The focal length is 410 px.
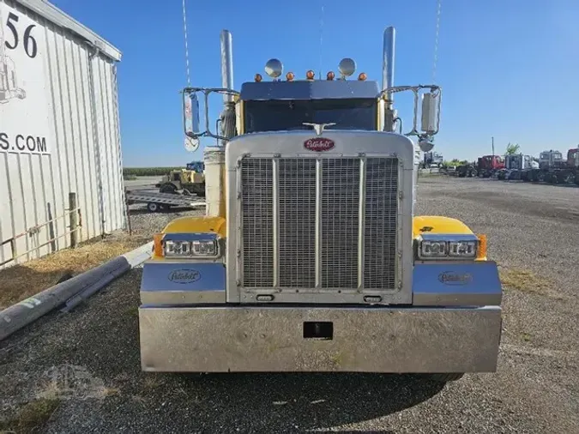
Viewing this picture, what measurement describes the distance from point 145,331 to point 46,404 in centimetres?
96

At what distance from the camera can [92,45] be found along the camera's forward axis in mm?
9859

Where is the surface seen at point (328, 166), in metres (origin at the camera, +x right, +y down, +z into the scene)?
(0.28, -0.35, 2.87)

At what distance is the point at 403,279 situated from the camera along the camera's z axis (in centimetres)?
294

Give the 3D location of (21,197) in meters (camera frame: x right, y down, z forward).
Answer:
(-4.76, -0.34, 7.23)

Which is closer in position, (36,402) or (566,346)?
(36,402)

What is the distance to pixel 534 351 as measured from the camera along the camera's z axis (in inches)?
158

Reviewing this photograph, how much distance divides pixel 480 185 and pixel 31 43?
35076 millimetres

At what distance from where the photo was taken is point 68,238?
879 centimetres

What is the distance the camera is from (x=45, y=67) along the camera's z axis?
800 cm

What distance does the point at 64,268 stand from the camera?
7.01 m

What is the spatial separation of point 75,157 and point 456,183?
120ft

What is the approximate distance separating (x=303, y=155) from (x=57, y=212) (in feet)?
24.2

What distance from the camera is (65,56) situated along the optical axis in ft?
28.8

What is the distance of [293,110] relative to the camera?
457 centimetres

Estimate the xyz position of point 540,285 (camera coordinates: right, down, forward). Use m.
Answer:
(3.84, 1.04, 6.23)

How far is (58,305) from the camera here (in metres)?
5.05

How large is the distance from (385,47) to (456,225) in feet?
10.3

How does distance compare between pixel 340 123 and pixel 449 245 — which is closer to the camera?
pixel 449 245

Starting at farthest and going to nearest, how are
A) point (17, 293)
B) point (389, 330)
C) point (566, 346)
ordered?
point (17, 293) → point (566, 346) → point (389, 330)

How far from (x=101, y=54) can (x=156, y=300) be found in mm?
9786

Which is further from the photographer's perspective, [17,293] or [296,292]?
[17,293]

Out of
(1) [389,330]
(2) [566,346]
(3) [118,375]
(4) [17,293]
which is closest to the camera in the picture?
(1) [389,330]
